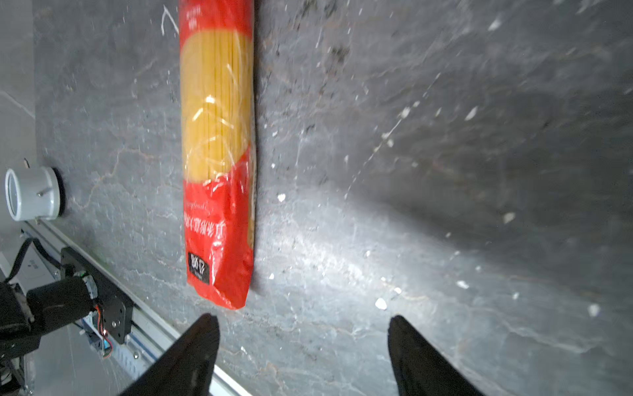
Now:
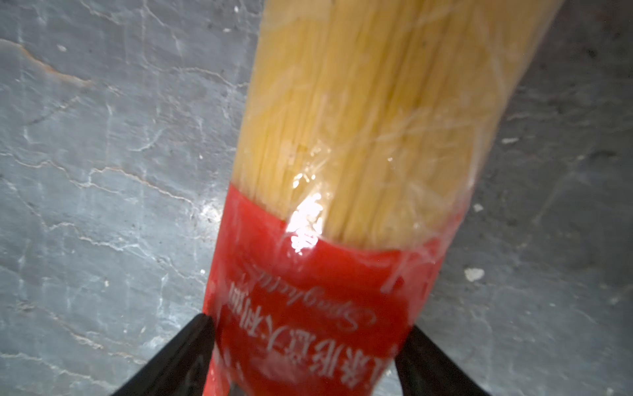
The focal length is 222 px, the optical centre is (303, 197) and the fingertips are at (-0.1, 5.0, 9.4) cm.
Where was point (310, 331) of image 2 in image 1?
[198, 218]
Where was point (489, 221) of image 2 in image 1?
[279, 170]
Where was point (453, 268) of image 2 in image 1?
[272, 197]
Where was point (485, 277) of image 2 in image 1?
[286, 198]
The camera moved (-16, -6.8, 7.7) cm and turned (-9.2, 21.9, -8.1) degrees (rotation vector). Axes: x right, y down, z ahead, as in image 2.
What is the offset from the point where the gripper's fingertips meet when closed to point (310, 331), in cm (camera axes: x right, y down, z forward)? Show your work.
In image 1: (198, 218)
Lens distortion: small
With the camera's turn undone = (198, 218) rotated by (9.2, -21.9, 8.1) degrees = (63, 155)
Disparity in x = 63 − 310 = -247 px
Pixels from centre = 63 − 303 = -240 px
Depth = (focal length × move right − pixels from centre × move ahead) ÷ disparity = (222 × (-16) − (-240) × 7.7) ÷ (-247) = (-3552 − (-1848)) ÷ (-247) = -1704 ÷ (-247) = 6.9 cm
Right of the camera ≈ 0.2 cm
Down from the camera ≈ 3.9 cm
Offset = (right, down, depth) − fingertips = (0.2, 3.9, 6.9) − (-0.1, 5.0, 9.4) = (0.3, -1.1, -2.5) cm
Between the fingers? no
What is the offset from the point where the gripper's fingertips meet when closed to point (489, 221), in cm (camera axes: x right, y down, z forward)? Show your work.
In image 1: (279, 170)
Lens distortion: small
With the camera's turn undone = (279, 170) rotated by (9.2, -21.9, 8.1) degrees = (190, 116)
Disparity in x = 190 − 489 = -299 px
Pixels from centre = 190 − 303 = -113 px
Depth = (focal length × move right − pixels from centre × move ahead) ÷ disparity = (222 × (-16) − (-113) × 7.7) ÷ (-299) = (-3552 − (-870.1)) ÷ (-299) = -2681.9 ÷ (-299) = 9.0 cm
Right of the camera = (x − centre x) × depth ÷ focal length = (489 − 303) × 9.0 ÷ 222 = 7.5 cm
Down from the camera = (y − centre y) × depth ÷ focal length = (221 − 197) × 9.0 ÷ 222 = 1.0 cm
Offset = (right, down, depth) − fingertips = (7.5, 1.0, 9.0) − (-0.1, 5.0, 9.4) = (7.6, -4.0, -0.4) cm
Between the fingers? no
